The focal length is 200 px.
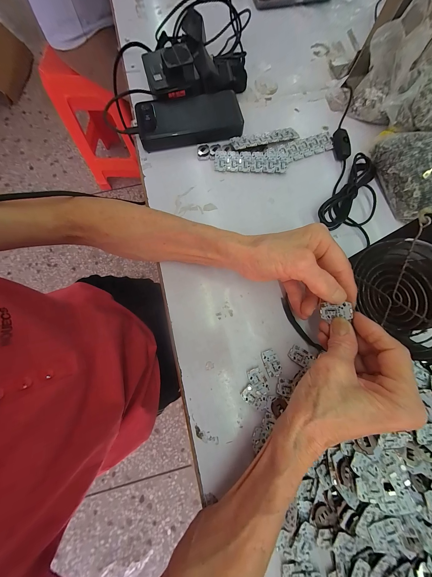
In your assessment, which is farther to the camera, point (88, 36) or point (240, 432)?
point (88, 36)

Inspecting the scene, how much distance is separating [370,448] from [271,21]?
2.342ft

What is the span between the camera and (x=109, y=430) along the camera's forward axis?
25.2cm

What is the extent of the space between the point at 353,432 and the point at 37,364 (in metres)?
0.297

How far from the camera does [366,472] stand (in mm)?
192

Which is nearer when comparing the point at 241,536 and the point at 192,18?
the point at 241,536

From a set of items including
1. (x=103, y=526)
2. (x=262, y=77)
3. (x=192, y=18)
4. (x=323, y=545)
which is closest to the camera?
(x=323, y=545)

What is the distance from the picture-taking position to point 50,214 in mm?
217

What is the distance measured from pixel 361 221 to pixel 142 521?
1309 mm

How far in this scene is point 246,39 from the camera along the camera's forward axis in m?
0.366

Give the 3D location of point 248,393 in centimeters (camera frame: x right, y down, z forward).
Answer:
(3.6, 11.7, 22.5)

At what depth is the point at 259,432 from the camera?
0.216 metres

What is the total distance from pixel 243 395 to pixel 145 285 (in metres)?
0.363

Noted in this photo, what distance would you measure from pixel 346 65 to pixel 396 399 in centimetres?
55.5

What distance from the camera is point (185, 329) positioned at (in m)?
0.246

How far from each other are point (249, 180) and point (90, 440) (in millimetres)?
388

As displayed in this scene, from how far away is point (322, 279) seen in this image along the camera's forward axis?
17.6 centimetres

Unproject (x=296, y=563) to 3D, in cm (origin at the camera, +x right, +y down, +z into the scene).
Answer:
(7.6, 25.9, 19.1)

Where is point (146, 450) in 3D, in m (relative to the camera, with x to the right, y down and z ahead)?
(-0.309, 0.720, 0.896)

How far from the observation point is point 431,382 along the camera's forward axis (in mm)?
217

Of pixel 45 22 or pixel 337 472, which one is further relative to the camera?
pixel 45 22

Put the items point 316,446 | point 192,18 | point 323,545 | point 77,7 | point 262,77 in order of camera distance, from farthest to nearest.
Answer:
point 77,7, point 262,77, point 192,18, point 323,545, point 316,446

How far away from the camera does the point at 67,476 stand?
18.3 centimetres
